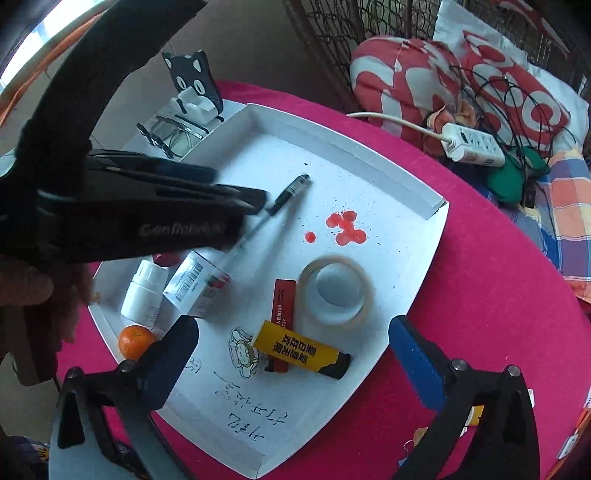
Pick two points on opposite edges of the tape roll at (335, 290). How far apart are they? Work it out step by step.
Actual span ≈ 6.3 cm
Opposite edges: (334, 255), (334, 326)
Apparent span = 326 - 255 = 71 px
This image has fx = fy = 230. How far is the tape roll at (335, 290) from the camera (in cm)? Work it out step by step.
Depth = focal length · actual span / apparent span = 230 · 6.3 / 71 = 20.4 cm
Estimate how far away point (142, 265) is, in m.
0.178
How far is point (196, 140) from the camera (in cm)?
25.2
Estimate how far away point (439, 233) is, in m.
0.164
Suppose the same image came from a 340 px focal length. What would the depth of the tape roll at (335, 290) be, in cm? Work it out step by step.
Depth = focal length · actual span / apparent span = 340 · 6.3 / 71 = 30.2 cm
